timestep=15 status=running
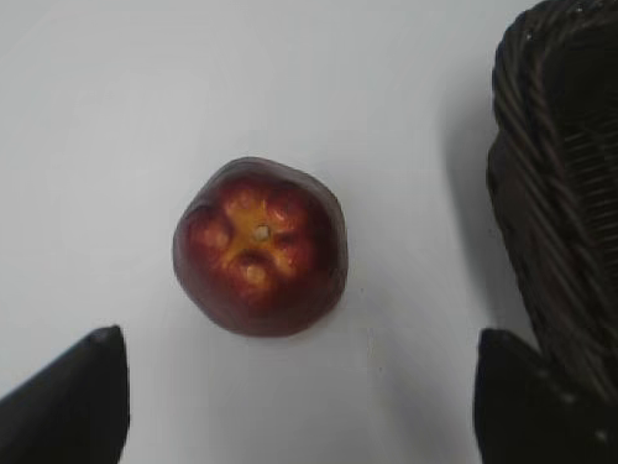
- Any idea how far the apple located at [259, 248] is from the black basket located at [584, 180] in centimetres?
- 19.2 cm.
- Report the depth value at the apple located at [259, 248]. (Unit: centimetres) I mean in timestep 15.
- 22.6 cm.
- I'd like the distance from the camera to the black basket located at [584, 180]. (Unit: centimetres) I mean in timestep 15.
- 32.4 cm.
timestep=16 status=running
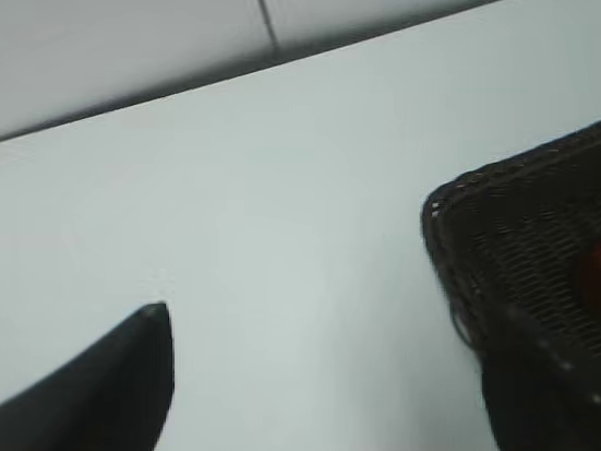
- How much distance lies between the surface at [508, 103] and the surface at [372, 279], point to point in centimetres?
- 20.3 cm.
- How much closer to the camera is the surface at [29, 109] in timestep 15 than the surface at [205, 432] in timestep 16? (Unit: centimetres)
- 15.4 cm.
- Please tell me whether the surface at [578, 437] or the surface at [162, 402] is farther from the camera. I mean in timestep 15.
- The surface at [162, 402].
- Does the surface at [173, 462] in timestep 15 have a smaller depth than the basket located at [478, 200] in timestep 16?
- Yes.
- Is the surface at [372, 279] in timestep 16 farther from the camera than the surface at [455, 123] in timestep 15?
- Yes.
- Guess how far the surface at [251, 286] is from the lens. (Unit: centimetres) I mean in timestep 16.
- 46.5 cm.
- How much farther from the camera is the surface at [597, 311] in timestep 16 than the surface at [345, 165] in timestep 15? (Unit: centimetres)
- 8.7 cm.
